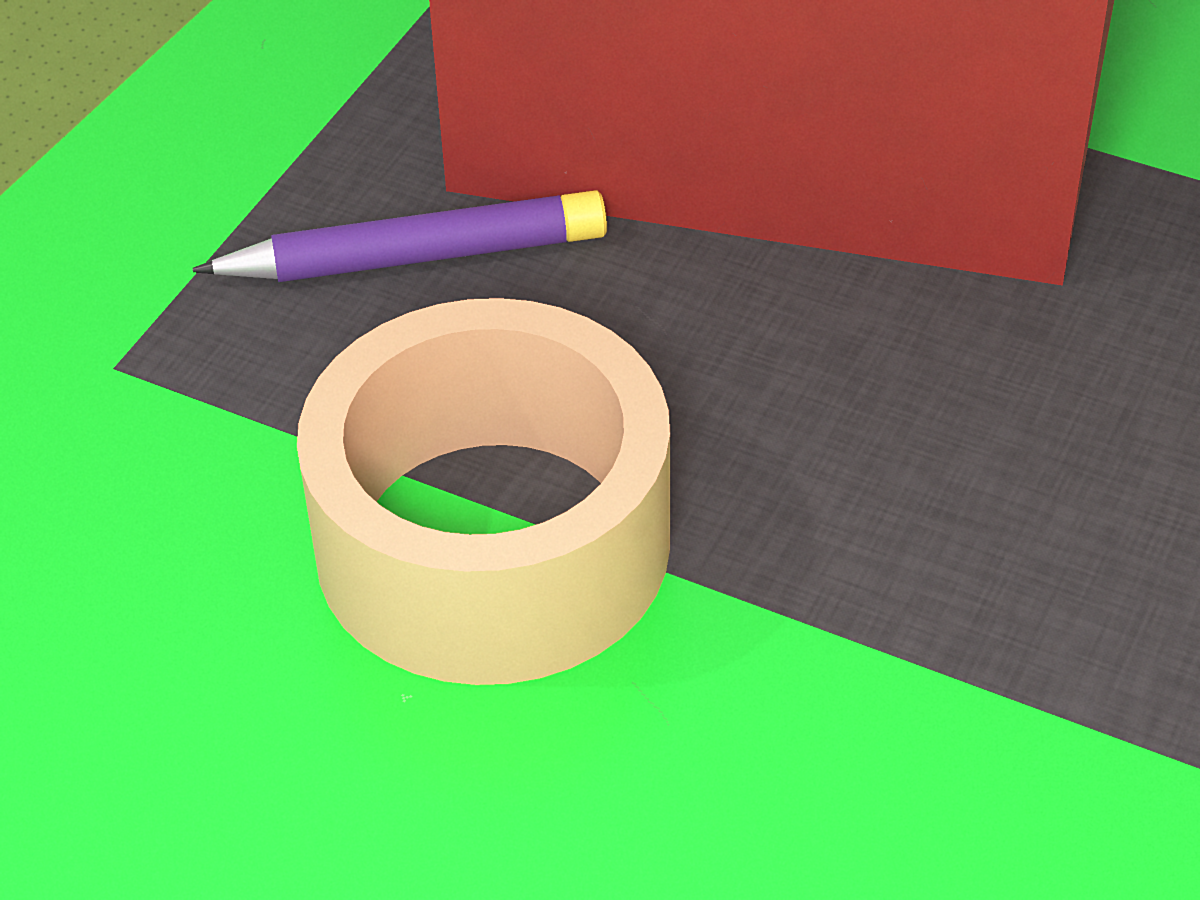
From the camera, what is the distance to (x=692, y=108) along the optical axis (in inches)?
29.88

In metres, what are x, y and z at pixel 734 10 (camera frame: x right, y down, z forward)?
(0.039, -0.129, 0.728)

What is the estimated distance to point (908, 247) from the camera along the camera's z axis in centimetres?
77.9

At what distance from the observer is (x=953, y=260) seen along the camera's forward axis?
77.8 cm

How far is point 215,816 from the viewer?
0.648 m

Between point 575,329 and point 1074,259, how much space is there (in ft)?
0.588

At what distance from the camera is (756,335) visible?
2.501ft

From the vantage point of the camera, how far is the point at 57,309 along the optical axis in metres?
0.777

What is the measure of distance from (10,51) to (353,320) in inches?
59.35

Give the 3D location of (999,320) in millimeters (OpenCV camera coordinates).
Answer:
(123, -40, 764)

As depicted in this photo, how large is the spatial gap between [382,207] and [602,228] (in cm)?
7.5

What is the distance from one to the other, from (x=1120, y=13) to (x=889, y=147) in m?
0.160

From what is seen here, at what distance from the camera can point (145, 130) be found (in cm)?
83.5

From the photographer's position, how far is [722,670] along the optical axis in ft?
2.218

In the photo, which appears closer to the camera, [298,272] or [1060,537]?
[1060,537]

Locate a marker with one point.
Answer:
(418,238)

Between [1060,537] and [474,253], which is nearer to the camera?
[1060,537]

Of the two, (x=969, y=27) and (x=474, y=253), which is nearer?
(x=969, y=27)
